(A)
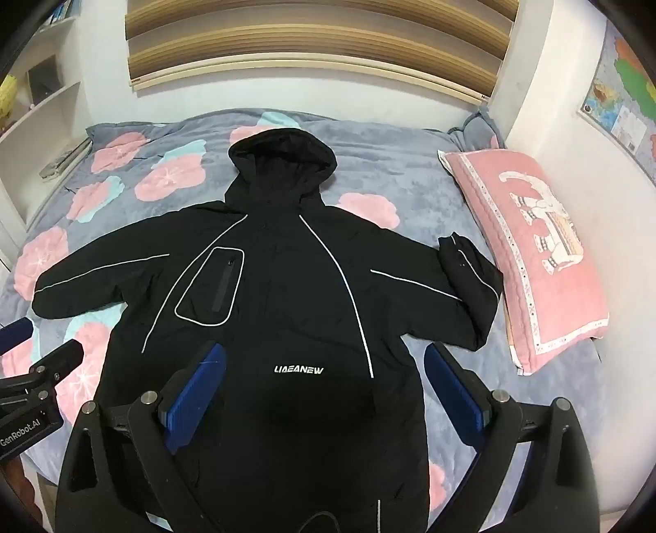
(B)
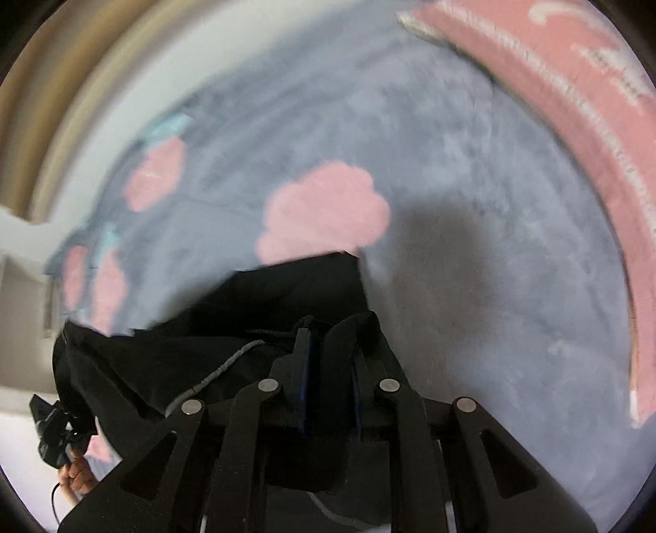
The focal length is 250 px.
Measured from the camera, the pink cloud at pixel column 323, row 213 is 29.0 cm away.
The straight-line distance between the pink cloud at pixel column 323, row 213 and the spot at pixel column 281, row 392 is 24.2 cm.
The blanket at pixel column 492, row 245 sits 21.3 cm from the camera.
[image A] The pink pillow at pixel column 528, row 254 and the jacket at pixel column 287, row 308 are 55.5 cm apart.
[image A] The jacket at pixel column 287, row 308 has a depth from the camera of 41.8 cm.
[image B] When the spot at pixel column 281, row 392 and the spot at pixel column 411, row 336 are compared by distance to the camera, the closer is the spot at pixel column 281, row 392.
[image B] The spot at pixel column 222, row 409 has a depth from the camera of 7.1 cm.
